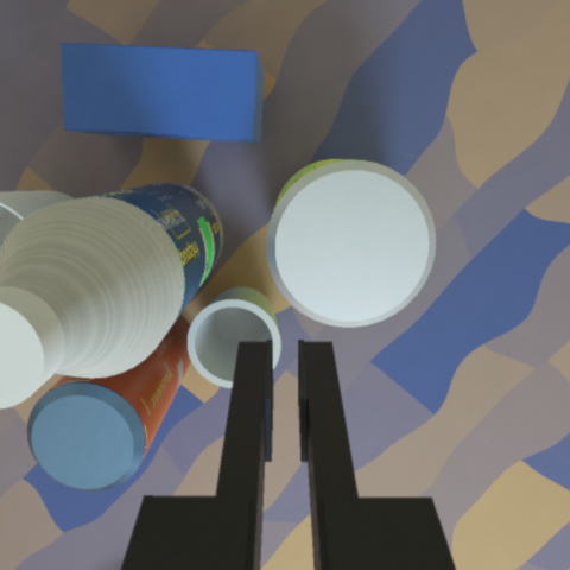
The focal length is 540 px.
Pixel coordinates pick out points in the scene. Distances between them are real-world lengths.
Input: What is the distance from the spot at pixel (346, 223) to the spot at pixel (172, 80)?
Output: 4 in.
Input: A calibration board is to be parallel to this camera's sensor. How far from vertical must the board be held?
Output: 77°.
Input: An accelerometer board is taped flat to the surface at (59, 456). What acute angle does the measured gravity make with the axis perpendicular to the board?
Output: 0°.
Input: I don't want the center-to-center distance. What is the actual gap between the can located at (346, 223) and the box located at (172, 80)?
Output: 1 in.
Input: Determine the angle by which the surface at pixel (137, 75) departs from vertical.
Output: 90°.
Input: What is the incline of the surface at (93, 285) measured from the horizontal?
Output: 64°.
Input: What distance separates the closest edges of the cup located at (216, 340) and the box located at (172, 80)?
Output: 3 in.
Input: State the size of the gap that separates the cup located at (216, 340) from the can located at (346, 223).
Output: 1 in.
